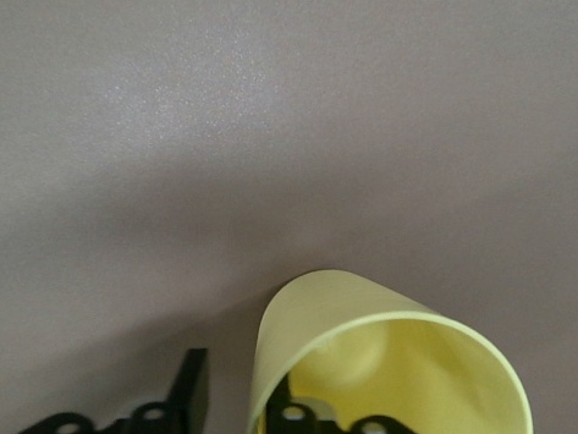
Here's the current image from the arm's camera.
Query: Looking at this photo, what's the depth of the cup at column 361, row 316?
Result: About 12.8 centimeters from the camera.
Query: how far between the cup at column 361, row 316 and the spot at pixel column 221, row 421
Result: roughly 11.4 centimeters
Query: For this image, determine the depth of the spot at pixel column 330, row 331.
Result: Roughly 12.5 centimeters.
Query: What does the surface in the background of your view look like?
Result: A plain, smooth greyish surface
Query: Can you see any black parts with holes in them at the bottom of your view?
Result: Yes, there are black parts with holes at the bottom.
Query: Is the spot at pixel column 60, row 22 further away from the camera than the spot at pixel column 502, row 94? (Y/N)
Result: N.
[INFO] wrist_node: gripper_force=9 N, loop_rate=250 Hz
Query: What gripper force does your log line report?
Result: 9 N
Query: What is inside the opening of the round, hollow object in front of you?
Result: One of your black gripper fingers
